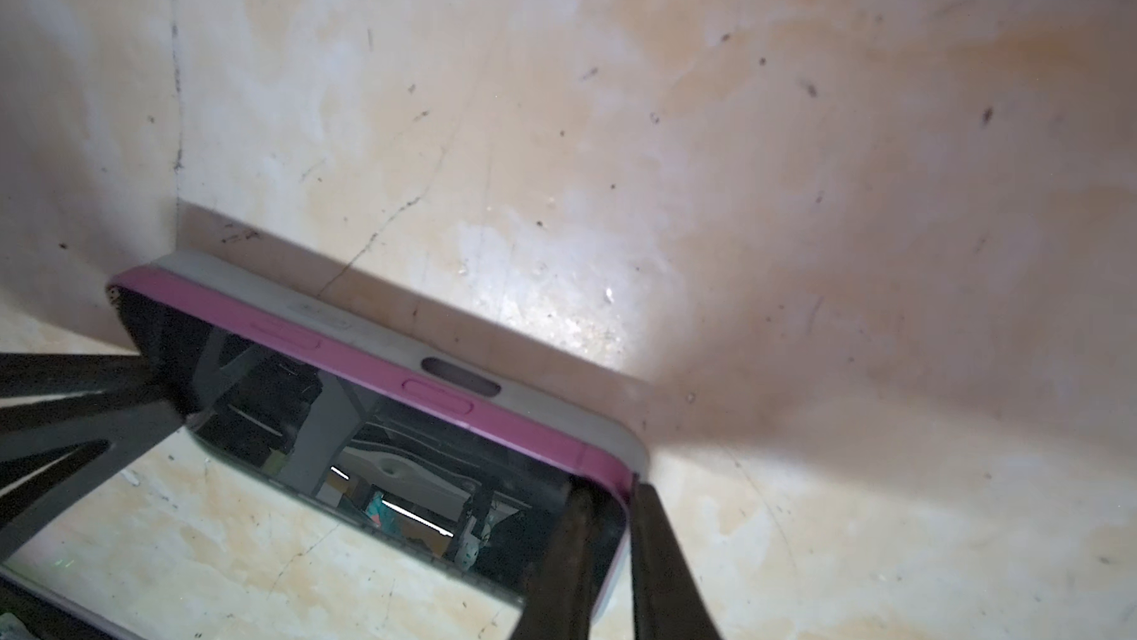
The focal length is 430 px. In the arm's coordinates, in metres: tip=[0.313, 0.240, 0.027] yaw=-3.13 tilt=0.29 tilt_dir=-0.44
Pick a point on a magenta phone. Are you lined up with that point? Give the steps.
Magenta phone: pixel (424, 448)
Where the gripper would land: (608, 515)
Gap right in the image: about -0.049 m
Gap up in the image: about 0.005 m
Image right, in the arm's axes = (cos(yaw), sin(yaw)) = (cos(-3.13), sin(-3.13)) = (-1.000, -0.012)
Image up, in the arm's axes = (-sin(yaw), cos(yaw)) = (0.012, -1.000)
Move = gap right * image right + gap up * image up = -0.049 * (-1.000, -0.012) + 0.005 * (0.012, -1.000) = (0.049, -0.004) m
New position = tip + move = (0.313, 0.240) + (0.049, -0.004) = (0.362, 0.236) m
Distance to move = sqrt(0.049^2 + (-0.004)^2) = 0.049 m
Lined up (within 0.02 m)? 0.049 >= 0.02, so no
